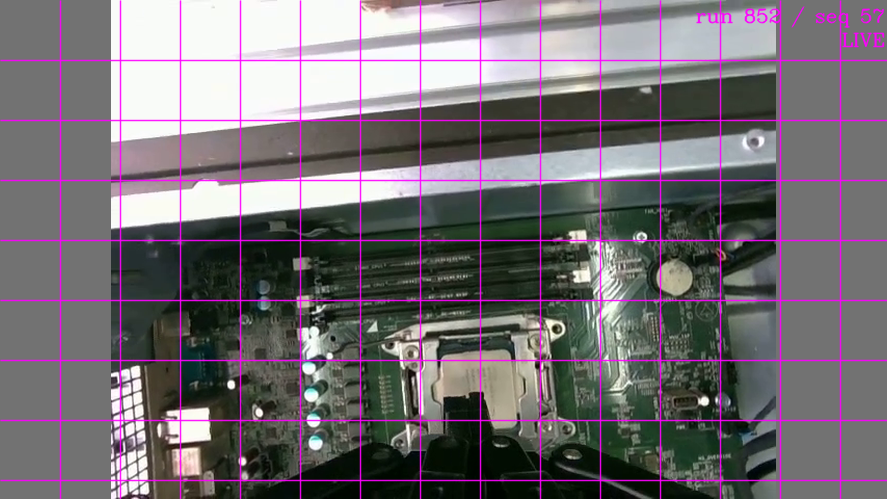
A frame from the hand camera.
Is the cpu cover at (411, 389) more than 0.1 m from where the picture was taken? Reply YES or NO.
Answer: YES
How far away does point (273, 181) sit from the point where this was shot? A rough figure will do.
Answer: The camera is 0.09 m from point (273, 181).
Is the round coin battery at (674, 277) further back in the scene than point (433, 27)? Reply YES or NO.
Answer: NO
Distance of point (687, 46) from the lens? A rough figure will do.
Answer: The camera is 0.26 m from point (687, 46).
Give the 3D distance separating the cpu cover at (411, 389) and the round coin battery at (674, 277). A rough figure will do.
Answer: ~0.16 m
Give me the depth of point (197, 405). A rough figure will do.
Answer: The depth is 0.21 m.
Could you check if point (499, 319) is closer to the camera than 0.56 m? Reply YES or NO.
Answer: YES
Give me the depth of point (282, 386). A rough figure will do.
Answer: It's roughly 0.23 m from the lens.
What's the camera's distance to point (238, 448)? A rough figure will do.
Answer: Maybe 0.23 m.
